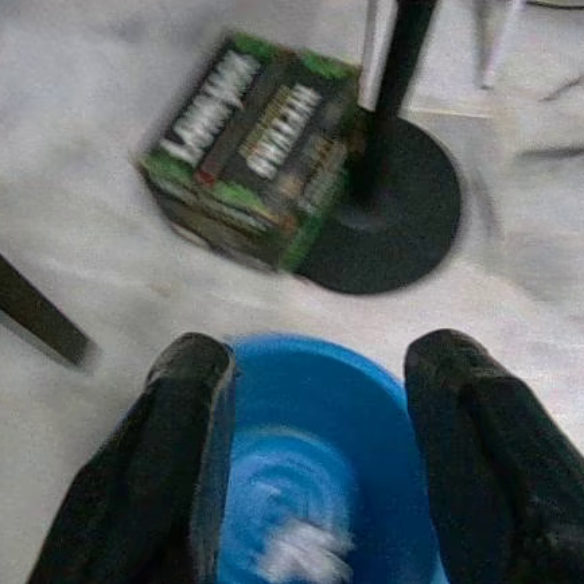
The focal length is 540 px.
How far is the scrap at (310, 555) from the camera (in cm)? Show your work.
Actual size ≈ 9.0 cm
Endpoints: (265, 549), (345, 561)
Size in the image = √((345 - 265)² + (561 - 549)²) = 81 px
Distance = focal length · actual size / size in the image = 540 · 9.0 / 81 = 60.0 cm
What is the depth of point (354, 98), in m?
0.636
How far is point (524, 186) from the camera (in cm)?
78.6
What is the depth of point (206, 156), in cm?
61.1
